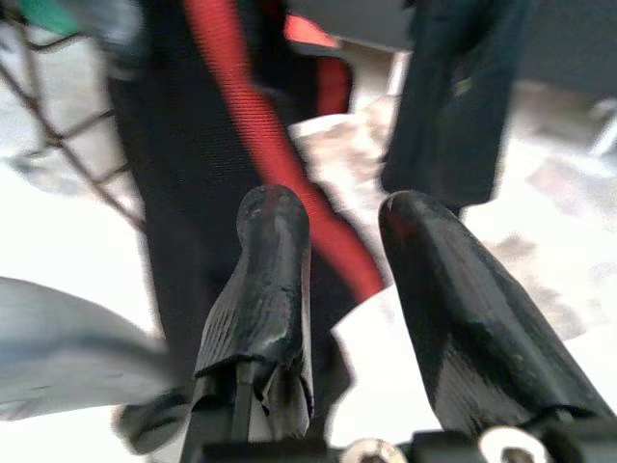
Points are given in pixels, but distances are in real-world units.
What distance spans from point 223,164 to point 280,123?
0.022 m

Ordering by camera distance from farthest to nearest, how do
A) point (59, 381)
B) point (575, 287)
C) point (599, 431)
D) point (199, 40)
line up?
point (575, 287)
point (59, 381)
point (199, 40)
point (599, 431)

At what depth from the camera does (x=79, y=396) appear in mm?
331

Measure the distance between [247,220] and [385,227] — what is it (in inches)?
1.34

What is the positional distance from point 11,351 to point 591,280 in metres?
1.085

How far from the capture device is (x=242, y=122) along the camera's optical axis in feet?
0.380

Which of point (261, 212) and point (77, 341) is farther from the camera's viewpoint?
point (77, 341)

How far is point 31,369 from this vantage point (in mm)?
280

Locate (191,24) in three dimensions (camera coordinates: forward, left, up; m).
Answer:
(0.107, 0.033, 0.055)

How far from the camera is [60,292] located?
328mm

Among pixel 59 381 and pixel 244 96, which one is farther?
pixel 59 381

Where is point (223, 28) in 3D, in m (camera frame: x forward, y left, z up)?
(0.104, 0.024, 0.052)

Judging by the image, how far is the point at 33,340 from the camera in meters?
0.280

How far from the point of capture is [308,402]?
0.070m

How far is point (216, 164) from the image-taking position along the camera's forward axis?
123 mm

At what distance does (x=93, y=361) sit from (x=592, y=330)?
0.948m

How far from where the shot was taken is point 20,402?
28.5 cm

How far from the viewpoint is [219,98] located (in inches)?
4.46

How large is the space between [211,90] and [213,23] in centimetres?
1.8

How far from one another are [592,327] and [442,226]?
990mm

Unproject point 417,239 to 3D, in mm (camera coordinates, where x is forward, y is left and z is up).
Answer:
(74, -21, -3)

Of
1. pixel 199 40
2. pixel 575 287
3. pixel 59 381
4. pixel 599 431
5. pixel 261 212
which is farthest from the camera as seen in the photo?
pixel 575 287

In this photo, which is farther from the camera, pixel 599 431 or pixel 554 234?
pixel 554 234
